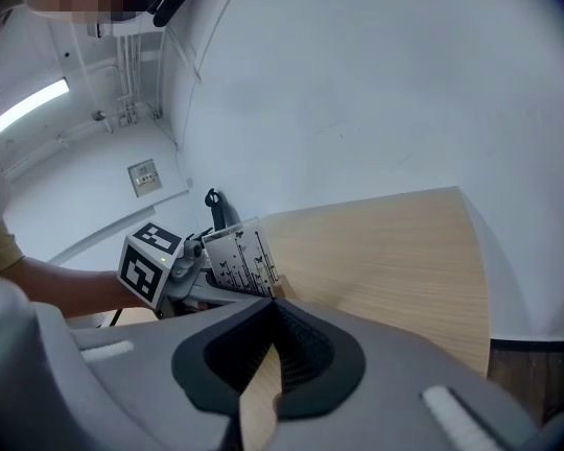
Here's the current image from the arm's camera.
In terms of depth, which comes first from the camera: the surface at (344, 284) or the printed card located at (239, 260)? printed card located at (239, 260)
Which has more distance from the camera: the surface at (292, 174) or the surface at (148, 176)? surface at (148, 176)
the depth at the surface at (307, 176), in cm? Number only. 71
